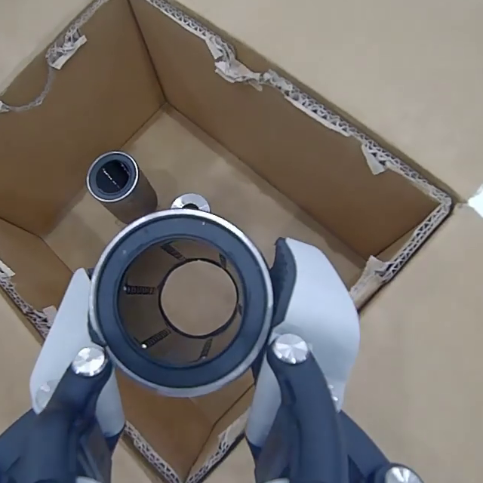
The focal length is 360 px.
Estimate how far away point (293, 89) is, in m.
0.232
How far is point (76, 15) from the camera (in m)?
0.273
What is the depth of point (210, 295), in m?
0.365
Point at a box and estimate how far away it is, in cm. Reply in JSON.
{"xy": [278, 62], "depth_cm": 23.0}
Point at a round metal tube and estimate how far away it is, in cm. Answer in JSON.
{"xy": [114, 178], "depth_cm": 36.0}
